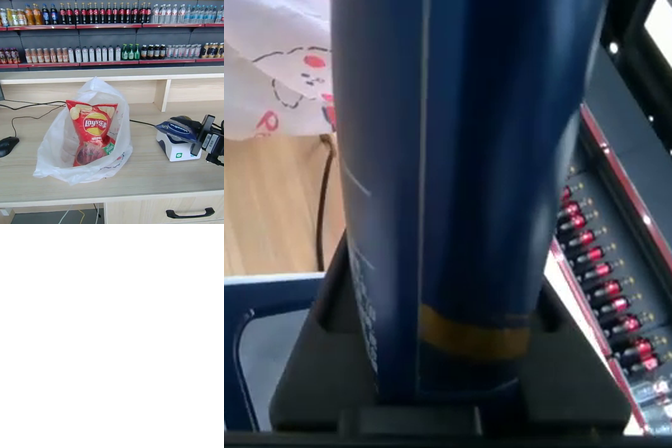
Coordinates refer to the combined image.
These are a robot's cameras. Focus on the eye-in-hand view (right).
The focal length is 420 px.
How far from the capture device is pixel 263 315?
11.4 cm

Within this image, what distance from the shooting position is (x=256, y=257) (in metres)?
0.229

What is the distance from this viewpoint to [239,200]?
237 mm

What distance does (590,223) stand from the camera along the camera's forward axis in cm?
179.4

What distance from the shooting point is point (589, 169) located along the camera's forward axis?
6.222ft

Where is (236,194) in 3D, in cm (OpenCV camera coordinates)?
(-12.8, -1.8, 23.7)

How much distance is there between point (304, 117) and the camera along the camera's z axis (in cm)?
24.4

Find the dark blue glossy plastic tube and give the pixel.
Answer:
[461, 162]

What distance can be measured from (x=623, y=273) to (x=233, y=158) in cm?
172.7

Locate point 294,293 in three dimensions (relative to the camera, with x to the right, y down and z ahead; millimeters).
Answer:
(-50, 23, 130)

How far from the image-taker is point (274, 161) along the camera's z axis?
313mm

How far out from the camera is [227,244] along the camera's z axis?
206 mm
